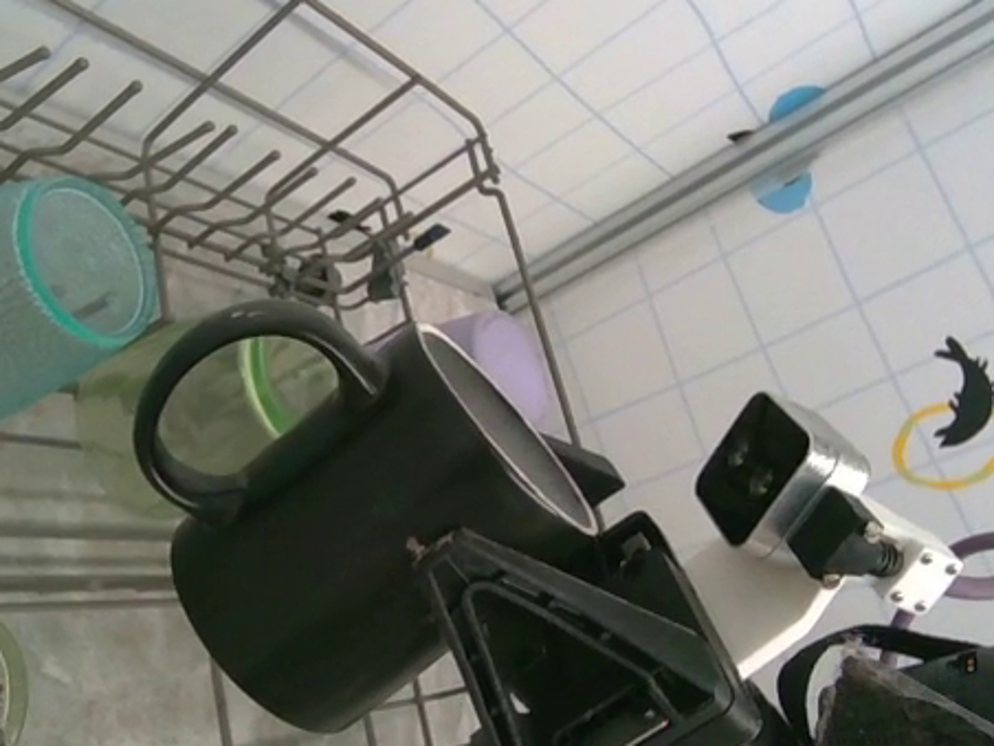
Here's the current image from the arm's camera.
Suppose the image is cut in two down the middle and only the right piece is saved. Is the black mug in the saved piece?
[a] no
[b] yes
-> a
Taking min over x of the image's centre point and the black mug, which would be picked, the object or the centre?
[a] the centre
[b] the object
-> b
